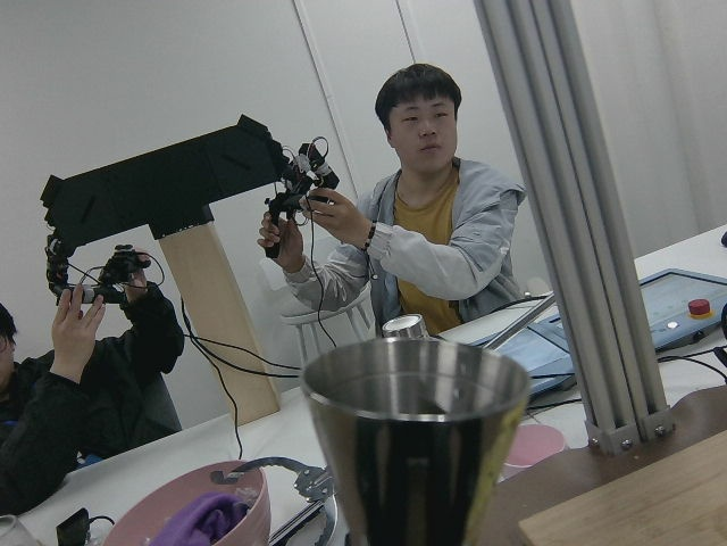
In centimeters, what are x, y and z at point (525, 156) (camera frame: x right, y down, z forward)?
(12.5, -9.3, 41.0)

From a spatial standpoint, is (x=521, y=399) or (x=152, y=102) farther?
(x=152, y=102)

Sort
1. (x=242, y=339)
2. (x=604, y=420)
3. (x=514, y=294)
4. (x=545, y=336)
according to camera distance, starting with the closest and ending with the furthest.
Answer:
(x=604, y=420), (x=545, y=336), (x=242, y=339), (x=514, y=294)

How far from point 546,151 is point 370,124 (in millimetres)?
1998

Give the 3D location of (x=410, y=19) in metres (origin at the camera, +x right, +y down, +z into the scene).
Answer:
(0.200, -1.100, 2.269)

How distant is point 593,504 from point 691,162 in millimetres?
2268

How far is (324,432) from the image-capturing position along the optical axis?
0.205m

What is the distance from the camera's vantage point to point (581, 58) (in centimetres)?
39.7

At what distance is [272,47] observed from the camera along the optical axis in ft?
7.187

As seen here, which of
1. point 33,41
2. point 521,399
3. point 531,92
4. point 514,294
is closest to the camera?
point 521,399

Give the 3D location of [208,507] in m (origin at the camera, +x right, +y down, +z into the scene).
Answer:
(-0.164, 0.244, 0.555)

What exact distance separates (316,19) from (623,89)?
1.387m

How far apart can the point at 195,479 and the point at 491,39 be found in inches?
24.28

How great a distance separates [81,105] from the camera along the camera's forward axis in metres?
2.075

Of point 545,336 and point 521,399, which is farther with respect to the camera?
point 545,336

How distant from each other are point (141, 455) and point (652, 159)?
2317 millimetres

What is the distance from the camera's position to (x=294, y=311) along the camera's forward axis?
2.071 metres

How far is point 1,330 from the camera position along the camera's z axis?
1.212 m

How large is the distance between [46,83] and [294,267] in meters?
1.537

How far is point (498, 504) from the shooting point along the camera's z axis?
17.43 inches

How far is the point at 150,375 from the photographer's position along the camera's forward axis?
1.398 m

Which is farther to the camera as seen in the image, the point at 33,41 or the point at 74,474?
the point at 33,41

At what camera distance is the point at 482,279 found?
3.643 feet
